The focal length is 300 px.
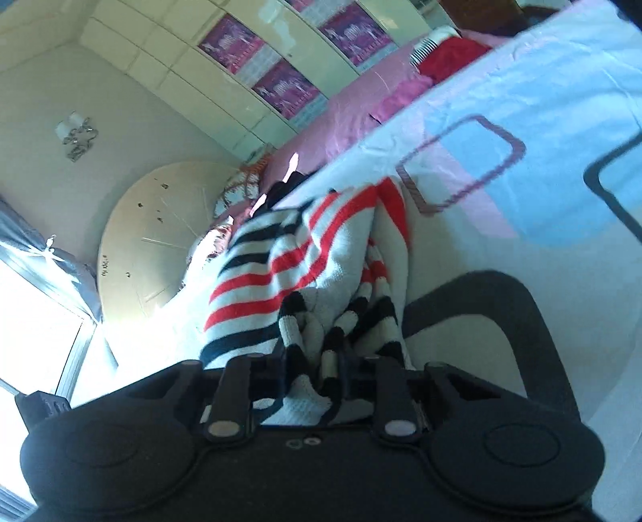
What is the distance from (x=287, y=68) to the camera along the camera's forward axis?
6.274ft

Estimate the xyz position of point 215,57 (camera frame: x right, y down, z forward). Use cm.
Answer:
(-78.3, -169.9, 180.1)

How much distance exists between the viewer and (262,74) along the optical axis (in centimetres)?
194.3

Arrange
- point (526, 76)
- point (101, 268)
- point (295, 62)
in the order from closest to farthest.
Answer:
point (526, 76)
point (101, 268)
point (295, 62)

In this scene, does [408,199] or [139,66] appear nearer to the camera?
[408,199]

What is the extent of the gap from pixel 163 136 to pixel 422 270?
7.748ft

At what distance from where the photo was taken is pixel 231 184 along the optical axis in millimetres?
1789

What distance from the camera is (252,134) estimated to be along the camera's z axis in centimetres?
234.3

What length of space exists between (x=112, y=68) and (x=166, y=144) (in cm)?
105.5

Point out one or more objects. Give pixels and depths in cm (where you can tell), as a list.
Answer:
- bright window (32,321)
- round headboard (161,225): 156.6 cm
- sheet (522,100): 18.7 cm

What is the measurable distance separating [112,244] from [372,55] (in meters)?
2.177

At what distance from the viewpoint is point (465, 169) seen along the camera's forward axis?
0.688 feet

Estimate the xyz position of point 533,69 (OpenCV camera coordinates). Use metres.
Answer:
(0.223, -0.209, 0.187)

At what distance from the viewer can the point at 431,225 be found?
212 mm

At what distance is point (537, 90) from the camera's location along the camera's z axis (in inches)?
6.91

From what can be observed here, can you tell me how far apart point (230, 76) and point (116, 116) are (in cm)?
94.6

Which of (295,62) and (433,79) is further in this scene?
(295,62)

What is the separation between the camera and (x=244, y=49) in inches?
69.76
